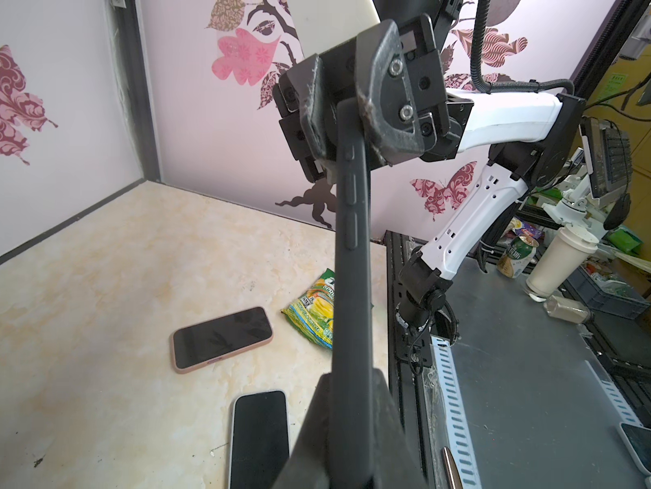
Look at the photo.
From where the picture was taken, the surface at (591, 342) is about 0.626 m away.
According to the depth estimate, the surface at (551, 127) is 0.340 m from the camera.
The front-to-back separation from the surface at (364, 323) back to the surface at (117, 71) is 0.638 m.
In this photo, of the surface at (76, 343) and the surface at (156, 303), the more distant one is the surface at (156, 303).
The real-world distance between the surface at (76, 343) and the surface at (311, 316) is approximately 0.352 m.
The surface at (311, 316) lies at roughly 0.513 m from the camera.
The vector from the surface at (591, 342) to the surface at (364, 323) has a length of 0.876 m.
